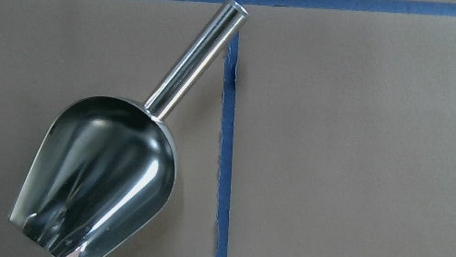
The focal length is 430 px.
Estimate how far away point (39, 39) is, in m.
0.34
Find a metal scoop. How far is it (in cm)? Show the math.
Pixel: (100, 179)
Endpoints: (43, 246), (237, 2)
Size in pixels = √((237 − 43)² + (246 − 2)²) = 312 px
Real size ≈ 22.9 cm
Depth = focal length × real size / size in pixels = 430 × 22.9 / 312 = 31.6 cm
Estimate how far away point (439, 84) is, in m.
0.34
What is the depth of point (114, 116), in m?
0.30
